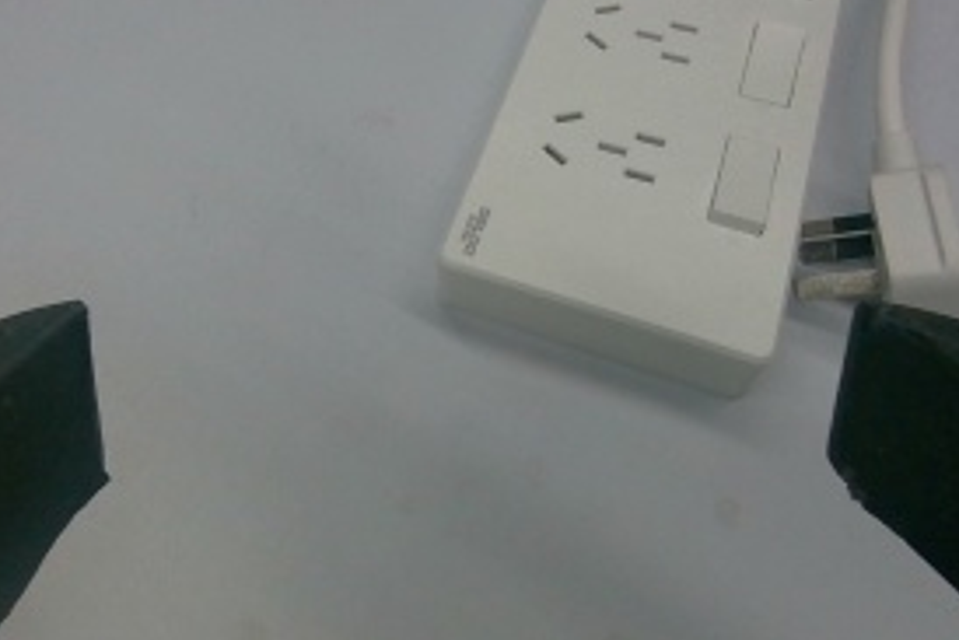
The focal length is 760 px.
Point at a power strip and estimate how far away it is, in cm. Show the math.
Position in the image: (624, 222)
Endpoints: (531, 46), (812, 133)
Apparent span = √((812 - 531)² + (133 - 46)²) = 294 px
True span ≈ 8.1 cm
Depth = focal length · true span / apparent span = 760 · 8.1 / 294 = 20.9 cm
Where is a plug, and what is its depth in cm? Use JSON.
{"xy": [901, 239], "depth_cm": 18.1}
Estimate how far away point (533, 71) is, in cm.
22.3
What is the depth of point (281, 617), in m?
0.182
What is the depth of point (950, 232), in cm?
17.7
